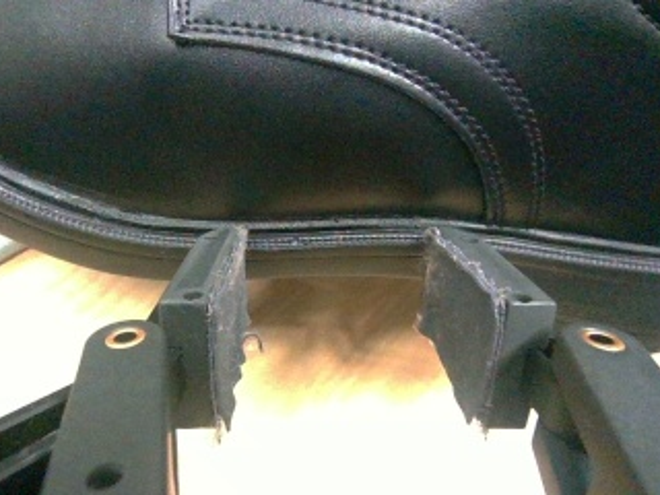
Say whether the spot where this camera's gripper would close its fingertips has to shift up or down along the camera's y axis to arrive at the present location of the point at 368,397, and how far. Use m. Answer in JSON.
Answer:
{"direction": "down", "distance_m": 0.050}

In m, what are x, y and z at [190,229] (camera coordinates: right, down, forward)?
(-0.037, -0.005, 0.115)

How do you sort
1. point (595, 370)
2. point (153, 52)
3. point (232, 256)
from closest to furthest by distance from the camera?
point (595, 370) → point (232, 256) → point (153, 52)

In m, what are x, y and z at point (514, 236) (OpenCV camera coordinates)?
(0.047, -0.003, 0.118)

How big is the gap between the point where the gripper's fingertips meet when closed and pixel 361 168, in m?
0.032

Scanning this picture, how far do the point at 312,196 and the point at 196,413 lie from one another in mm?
62

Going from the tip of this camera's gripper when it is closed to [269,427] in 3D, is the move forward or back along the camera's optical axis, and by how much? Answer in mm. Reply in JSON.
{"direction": "forward", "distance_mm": 49}

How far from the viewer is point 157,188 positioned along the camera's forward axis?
12.3 centimetres

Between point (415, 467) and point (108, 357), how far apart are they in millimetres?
134

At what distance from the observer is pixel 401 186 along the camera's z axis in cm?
11.4

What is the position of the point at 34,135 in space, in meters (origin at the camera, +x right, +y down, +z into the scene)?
(-0.083, -0.032, 0.119)

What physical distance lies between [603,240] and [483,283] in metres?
0.064

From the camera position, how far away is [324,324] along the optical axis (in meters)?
0.191

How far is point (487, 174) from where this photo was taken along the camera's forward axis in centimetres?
10.8

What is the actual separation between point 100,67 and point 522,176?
11.1cm

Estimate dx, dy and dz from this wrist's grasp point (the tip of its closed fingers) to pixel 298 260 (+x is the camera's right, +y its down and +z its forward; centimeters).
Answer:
(-0.9, -0.4, 0.2)

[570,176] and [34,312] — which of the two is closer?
[570,176]

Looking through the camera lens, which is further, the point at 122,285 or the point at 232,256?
the point at 122,285

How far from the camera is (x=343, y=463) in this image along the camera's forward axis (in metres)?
0.159

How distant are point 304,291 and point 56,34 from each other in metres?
0.131

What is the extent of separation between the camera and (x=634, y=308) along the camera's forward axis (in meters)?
0.129

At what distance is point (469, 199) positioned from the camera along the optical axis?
0.368 ft

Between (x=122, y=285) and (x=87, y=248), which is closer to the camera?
(x=87, y=248)

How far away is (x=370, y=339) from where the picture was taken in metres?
0.190

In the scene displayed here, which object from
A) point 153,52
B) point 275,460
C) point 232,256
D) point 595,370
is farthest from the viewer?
point 275,460

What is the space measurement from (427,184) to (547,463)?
0.066m

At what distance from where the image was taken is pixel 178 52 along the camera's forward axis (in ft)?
0.368
